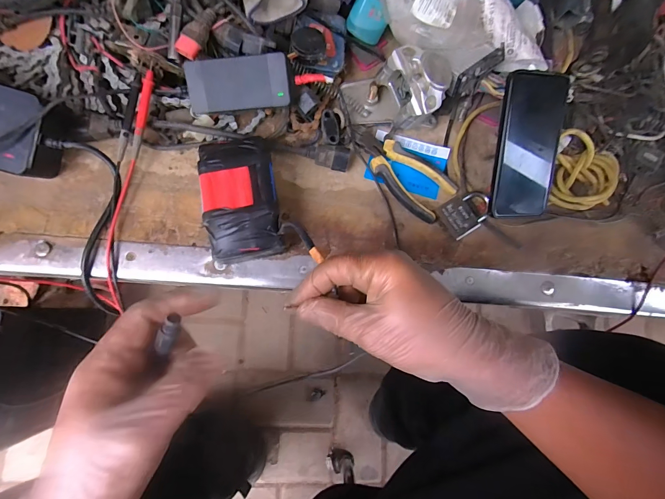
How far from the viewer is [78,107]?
0.397 meters

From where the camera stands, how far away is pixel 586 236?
42.6 centimetres

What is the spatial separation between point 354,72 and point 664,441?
46.4 centimetres

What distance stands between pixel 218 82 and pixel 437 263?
0.329m

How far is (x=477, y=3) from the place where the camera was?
406mm

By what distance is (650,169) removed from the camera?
17.10 inches

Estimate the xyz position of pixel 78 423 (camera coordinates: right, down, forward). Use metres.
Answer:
(-0.128, 0.087, 0.168)

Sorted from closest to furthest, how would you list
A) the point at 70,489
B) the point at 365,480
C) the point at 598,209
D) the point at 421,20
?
the point at 70,489, the point at 421,20, the point at 598,209, the point at 365,480

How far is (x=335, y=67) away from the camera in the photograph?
1.362 ft

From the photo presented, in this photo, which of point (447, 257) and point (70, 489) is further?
point (447, 257)

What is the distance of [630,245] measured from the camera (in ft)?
1.428

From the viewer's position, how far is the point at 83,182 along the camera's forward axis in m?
0.390

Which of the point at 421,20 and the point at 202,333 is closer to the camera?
the point at 421,20

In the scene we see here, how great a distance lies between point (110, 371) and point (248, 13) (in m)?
0.389

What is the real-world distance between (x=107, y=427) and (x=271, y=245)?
8.26 inches

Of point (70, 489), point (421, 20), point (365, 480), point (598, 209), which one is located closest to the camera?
point (70, 489)

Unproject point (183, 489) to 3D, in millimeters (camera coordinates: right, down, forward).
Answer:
(-199, 321, 447)

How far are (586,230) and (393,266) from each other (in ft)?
1.187

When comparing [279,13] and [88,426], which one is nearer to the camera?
[88,426]

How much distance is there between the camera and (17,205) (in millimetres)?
376

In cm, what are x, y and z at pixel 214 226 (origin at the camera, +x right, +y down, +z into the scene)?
(-11.9, -2.3, 33.7)

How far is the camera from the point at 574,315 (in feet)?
1.548

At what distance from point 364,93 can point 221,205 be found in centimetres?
24.7
